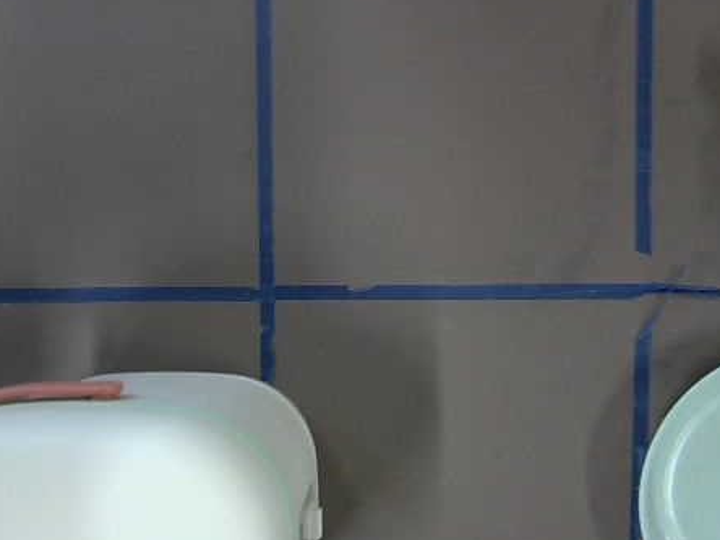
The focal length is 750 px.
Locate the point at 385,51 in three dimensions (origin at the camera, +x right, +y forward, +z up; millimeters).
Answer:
(16, 492, 142)

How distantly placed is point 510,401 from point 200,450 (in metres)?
0.232

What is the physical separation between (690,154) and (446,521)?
0.285 metres

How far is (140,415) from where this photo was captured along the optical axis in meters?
0.340

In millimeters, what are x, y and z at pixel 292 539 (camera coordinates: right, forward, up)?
(-32, 352, -128)

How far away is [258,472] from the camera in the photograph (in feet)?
1.114

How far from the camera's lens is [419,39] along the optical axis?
0.490m

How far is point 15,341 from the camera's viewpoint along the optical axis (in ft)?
1.704

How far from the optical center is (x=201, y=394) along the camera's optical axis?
400mm

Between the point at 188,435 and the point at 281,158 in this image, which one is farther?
the point at 281,158

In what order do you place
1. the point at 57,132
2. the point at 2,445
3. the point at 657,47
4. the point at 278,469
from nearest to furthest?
the point at 2,445 → the point at 278,469 → the point at 657,47 → the point at 57,132

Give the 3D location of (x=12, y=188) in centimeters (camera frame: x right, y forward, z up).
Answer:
(-23.8, 51.7, 5.5)

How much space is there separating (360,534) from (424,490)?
2.07 inches

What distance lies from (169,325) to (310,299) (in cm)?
9.8

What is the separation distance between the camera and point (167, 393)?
390 mm

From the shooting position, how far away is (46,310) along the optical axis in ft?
1.695

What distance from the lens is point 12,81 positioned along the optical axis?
1.687ft

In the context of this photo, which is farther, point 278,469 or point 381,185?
point 381,185

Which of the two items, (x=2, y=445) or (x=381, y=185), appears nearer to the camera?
(x=2, y=445)

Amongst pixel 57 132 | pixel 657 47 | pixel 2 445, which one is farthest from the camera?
pixel 57 132

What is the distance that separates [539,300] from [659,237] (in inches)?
3.37

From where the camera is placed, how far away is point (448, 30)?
0.488 m

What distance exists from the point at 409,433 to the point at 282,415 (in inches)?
3.96
